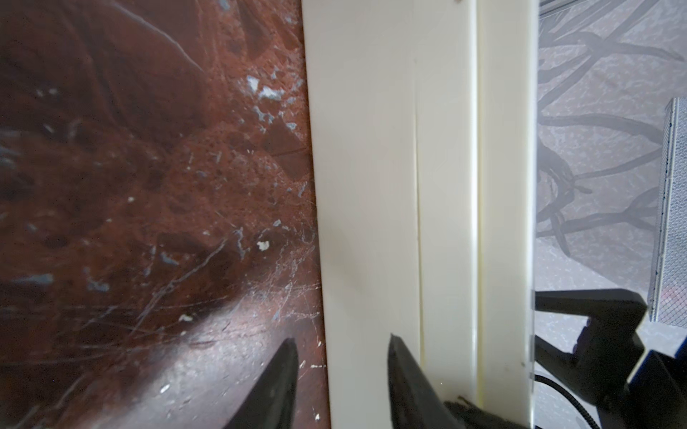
Range to pixel [173, 298]?
about 9.6 cm
How far away does pixel [595, 26] sit from the point where this was shot?
about 50.8 cm
From this vantage point, how far off is pixel [251, 168]?
about 11.6 cm
How far off is pixel [130, 30] from whoever took this picture?
about 8.3 cm
